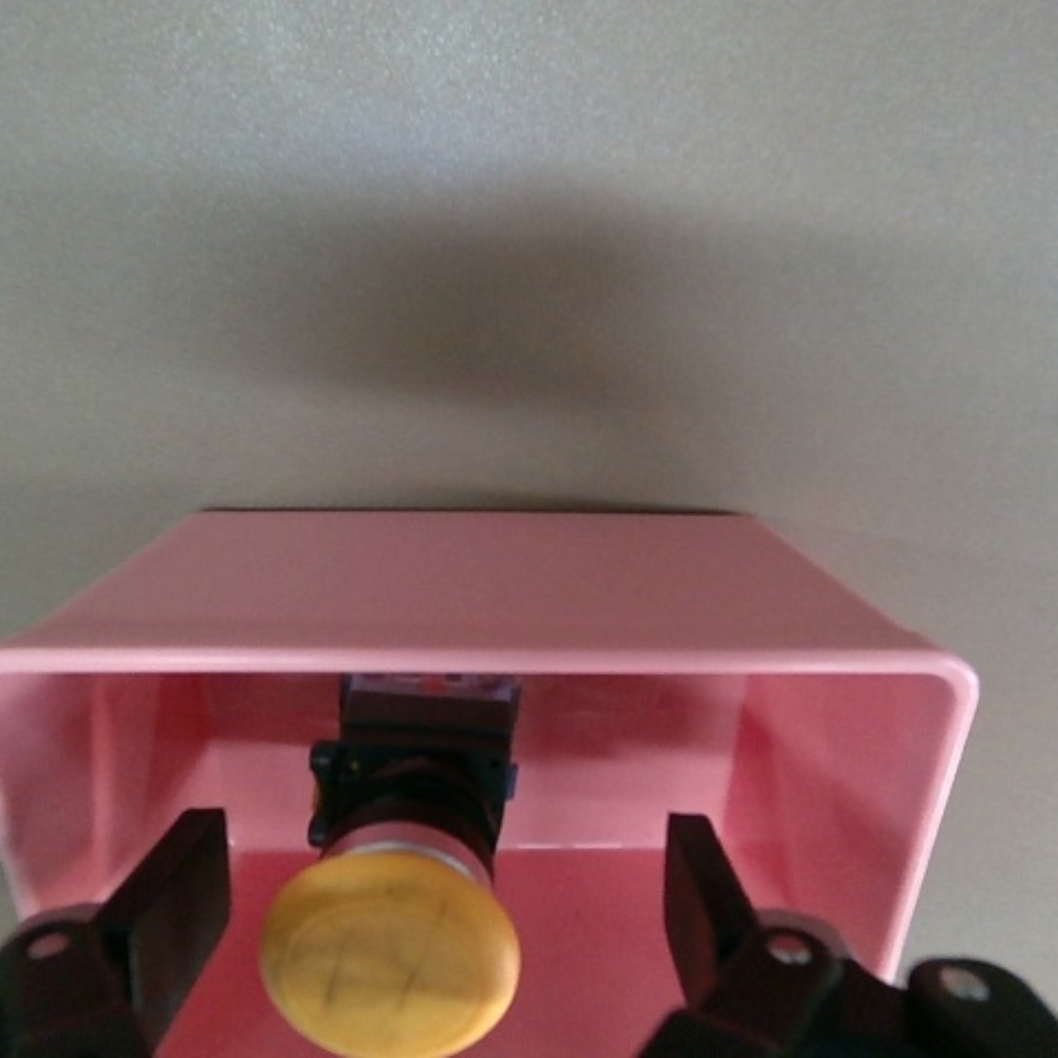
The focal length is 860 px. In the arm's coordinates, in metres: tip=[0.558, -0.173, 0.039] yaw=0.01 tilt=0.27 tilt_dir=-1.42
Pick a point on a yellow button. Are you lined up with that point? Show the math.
Yellow button: pixel (389, 957)
Going straight down, the gripper lands at: (454, 842)
Error right in the picture ≈ -0.009 m
Error up in the picture ≈ 0.016 m (measured parallel to the ground, though from here the point appears below the landing spot)
Picture right, in the arm's axes = (cos(yaw), sin(yaw)) = (cos(0.01), sin(0.01)) = (1.000, 0.010)
Picture up, in the arm's axes = (-sin(yaw), cos(yaw)) = (-0.010, 1.000)
Move = error right × picture right + error up × picture up = -0.009 × (1.000, 0.010) + 0.016 × (-0.010, 1.000) = (-0.009, 0.016) m
Goal = tip + move = (0.558, -0.173) + (-0.009, 0.016) = (0.549, -0.157) m
Length of the move = √((-0.009)² + 0.016²) = 0.018 m
Lined up (within 0.02 m)? 0.018 < 0.02, so yes
